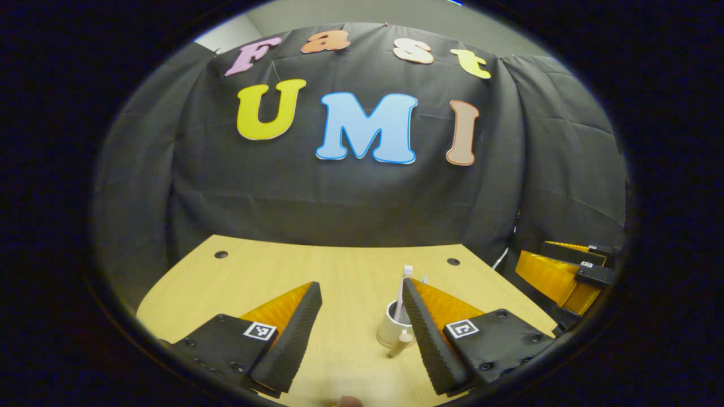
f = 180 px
Input: What's the camera's distance to the wooden desktop at (340, 271) in centimetres? No need to be exact.
Output: ~54 centimeters
Input: closest to cam between the spot at pixel (246, 276) and the spot at pixel (371, 309)?
Output: The spot at pixel (371, 309)
Input: Which of these is closer to the viewer: the spot at pixel (297, 280) or the spot at pixel (283, 228)?
Output: The spot at pixel (297, 280)
